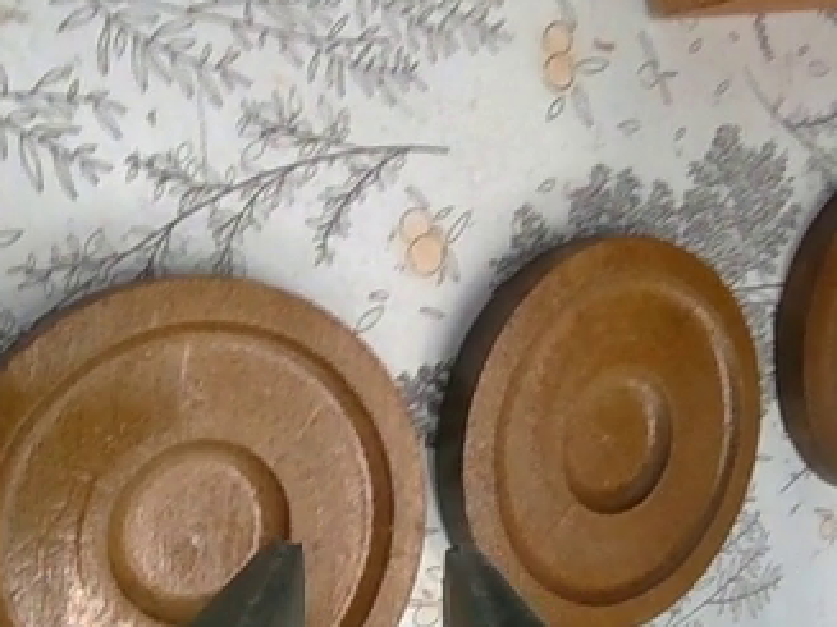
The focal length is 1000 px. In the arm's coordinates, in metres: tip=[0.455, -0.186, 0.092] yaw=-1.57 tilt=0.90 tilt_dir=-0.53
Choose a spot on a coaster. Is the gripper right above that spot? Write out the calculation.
Coaster: pixel (185, 423)
Going straight down, the gripper lands at: (188, 484)
Error right in the picture: about -0.001 m
Error up in the picture: about 0.013 m
Picture right, in the arm's axes = (cos(yaw), sin(yaw)) = (cos(-1.57), sin(-1.57)) = (0.001, -1.000)
Picture up, in the arm's axes = (-sin(yaw), cos(yaw)) = (1.000, 0.001)
Move = error right * picture right + error up * picture up = -0.001 * (0.001, -1.000) + 0.013 * (1.000, 0.001) = (0.013, 0.001) m
New position = tip + move = (0.455, -0.186) + (0.013, 0.001) = (0.468, -0.185) m
Distance to move = sqrt(0.013^2 + 0.001^2) = 0.013 m
Lined up (within 0.02 m)? 0.013 < 0.02, so yes
